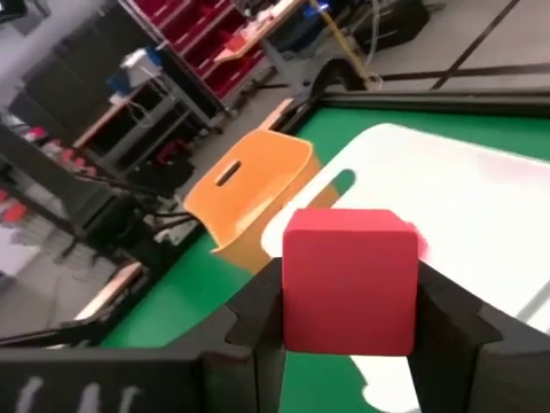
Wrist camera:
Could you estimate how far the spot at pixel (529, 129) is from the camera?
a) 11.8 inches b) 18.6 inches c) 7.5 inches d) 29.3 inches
a)

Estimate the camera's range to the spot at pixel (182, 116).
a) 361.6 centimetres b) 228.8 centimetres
a)

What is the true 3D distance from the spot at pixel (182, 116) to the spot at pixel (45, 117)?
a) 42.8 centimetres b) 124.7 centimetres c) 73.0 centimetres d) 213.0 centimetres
b)

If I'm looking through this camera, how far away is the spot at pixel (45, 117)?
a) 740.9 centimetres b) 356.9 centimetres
b)

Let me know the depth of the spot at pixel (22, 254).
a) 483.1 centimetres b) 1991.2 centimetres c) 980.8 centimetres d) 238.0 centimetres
a)

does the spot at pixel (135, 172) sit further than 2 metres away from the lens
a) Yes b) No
a)

